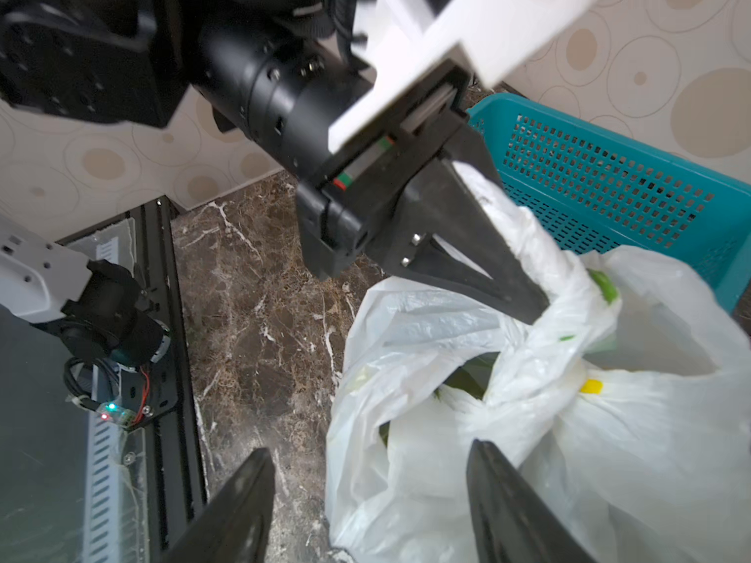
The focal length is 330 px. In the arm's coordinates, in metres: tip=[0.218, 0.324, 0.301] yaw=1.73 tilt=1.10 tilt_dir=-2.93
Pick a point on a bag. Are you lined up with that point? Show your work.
Bag: pixel (396, 486)
Going straight down, the gripper lands at: (390, 483)
Error right in the image: about 0.003 m
Error up in the image: about 0.000 m
Image right, in the arm's axes = (cos(yaw), sin(yaw)) = (cos(1.73), sin(1.73)) = (-0.159, 0.987)
Image up, in the arm's axes = (-sin(yaw), cos(yaw)) = (-0.987, -0.159)
Move = error right * image right + error up * image up = 0.003 * (-0.159, 0.987) + 0.000 * (-0.987, -0.159) = (0.000, 0.003) m
New position = tip + move = (0.218, 0.324) + (0.000, 0.003) = (0.218, 0.327) m
Distance to move = sqrt(0.000^2 + 0.003^2) = 0.003 m
Lined up (within 0.02 m)? 0.003 < 0.02, so yes
